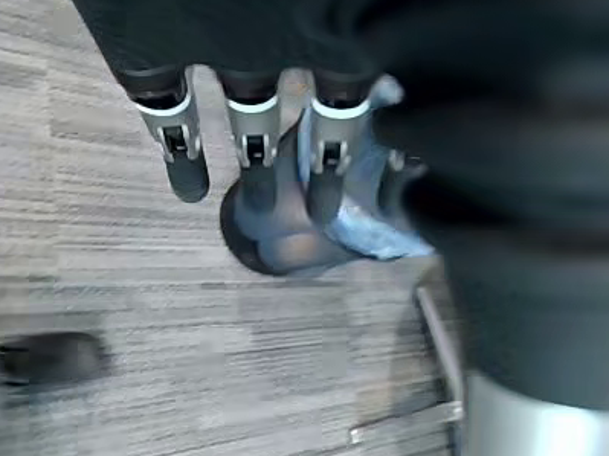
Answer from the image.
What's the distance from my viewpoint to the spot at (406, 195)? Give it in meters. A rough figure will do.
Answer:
Approximately 0.08 m.
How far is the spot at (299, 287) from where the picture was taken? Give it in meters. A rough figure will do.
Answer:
Approximately 0.71 m.
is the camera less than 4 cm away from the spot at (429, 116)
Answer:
No.
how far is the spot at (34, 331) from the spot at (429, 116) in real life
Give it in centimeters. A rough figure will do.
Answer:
Approximately 58 cm.
